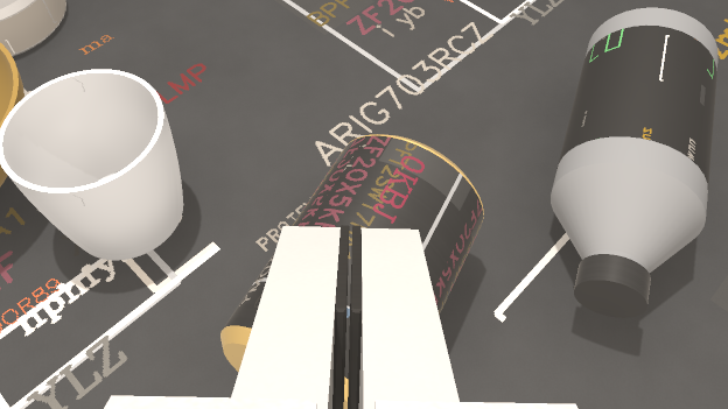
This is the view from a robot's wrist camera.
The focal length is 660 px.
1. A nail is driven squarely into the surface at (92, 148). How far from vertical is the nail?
~83°
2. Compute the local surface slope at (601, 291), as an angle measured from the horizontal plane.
~90°
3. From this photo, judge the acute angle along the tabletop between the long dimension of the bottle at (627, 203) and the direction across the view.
~69°
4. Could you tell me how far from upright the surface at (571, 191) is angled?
~19°
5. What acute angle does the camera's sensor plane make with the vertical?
~57°
